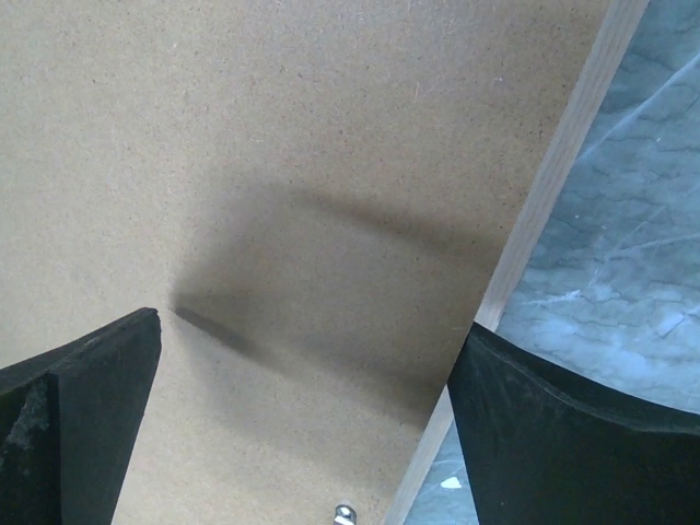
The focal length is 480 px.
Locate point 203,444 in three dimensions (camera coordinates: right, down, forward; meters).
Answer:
(-0.056, 0.069, 0.177)

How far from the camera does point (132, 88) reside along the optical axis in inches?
5.09

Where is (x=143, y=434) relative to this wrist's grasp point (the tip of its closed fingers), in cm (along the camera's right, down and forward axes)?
(-6.7, 5.2, 3.8)

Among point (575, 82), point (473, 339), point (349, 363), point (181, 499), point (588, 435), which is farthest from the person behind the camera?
point (181, 499)

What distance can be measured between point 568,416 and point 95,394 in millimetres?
95

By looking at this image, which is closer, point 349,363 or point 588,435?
point 588,435

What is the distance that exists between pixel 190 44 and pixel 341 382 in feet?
0.338

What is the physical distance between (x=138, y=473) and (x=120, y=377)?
4.30 inches

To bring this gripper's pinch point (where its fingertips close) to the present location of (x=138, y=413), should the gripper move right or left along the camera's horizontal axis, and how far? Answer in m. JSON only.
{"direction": "left", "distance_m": 0.043}

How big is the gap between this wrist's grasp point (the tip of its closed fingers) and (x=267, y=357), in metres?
0.016

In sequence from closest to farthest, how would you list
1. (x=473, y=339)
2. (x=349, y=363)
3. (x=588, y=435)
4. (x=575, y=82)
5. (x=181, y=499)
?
(x=588, y=435) < (x=575, y=82) < (x=473, y=339) < (x=349, y=363) < (x=181, y=499)

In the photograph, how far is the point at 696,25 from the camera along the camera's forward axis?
148 mm

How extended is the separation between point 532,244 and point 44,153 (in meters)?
0.176

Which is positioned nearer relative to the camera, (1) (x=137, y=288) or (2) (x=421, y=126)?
(2) (x=421, y=126)

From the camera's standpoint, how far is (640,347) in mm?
197

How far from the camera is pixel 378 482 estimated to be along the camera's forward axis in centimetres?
15.6

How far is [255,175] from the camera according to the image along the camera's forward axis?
127mm

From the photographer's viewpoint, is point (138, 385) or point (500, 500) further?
point (138, 385)

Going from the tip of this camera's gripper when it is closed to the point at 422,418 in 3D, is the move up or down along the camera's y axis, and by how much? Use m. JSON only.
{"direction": "down", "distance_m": 0.028}

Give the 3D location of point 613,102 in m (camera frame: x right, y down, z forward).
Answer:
(0.086, -0.052, 0.160)

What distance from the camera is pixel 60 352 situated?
0.100m

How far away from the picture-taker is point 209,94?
12.2 cm

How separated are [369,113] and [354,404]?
0.280ft

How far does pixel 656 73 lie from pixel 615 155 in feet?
0.088

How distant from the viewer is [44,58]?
0.136m

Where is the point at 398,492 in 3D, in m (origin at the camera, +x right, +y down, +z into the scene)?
(0.016, 0.075, 0.156)

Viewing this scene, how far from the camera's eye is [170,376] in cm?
16.8
